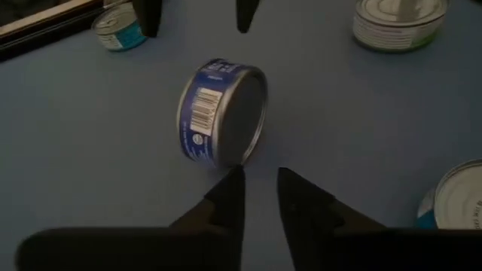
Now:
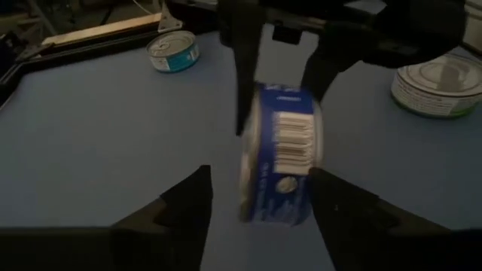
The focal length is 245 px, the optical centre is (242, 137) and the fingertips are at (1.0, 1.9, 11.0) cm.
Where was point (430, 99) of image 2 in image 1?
[390, 33]
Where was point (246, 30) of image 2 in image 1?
out of view
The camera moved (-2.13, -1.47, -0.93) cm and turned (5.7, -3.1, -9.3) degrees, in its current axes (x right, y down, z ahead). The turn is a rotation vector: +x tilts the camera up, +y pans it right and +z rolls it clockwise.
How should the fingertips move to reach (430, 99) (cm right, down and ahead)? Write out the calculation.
Match in image 1: (390, 33)
Lens distortion: small
Without the rotation = (390, 33) rotated by (-5.7, 3.1, 9.3) degrees = (417, 83)
Parallax in y = 83 - 99 = -16 px
Pixels from centre = 83 - 137 = -54 px
Depth = (focal length * move down - pixels from centre * move ahead) / parallax = (245 * (-1.47) - (-54) * (-0.93)) / (-16) = (-360.15 - 50.22) / (-16) = -410.37 / (-16) = 25.6 cm
Right of the camera: about 19.9 cm
Down from the camera: about -4.0 cm
From the fingertips = (right, down, depth) - fingertips = (19.9, -4.0, 25.6) - (1.0, 1.9, 11.0) = (18.9, -5.9, 14.6) cm
Would closing now pinch that exact spot? no
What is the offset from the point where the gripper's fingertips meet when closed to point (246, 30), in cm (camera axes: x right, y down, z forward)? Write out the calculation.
Match in image 1: out of view, so can't triangulate
Estimated depth: about 14.5 cm
Right of the camera = (x - centre x) * depth / focal length = (246 - 242) * 14.5 / 245 = 0.2 cm
Down from the camera = (y - centre y) * depth / focal length = (30 - 137) * 14.5 / 245 = -6.3 cm
From the fingertips = (right, down, depth) - fingertips = (0.2, -6.3, 14.5) - (1.0, 1.9, 11.0) = (-0.8, -8.2, 3.5) cm
Would closing now pinch that exact spot? no
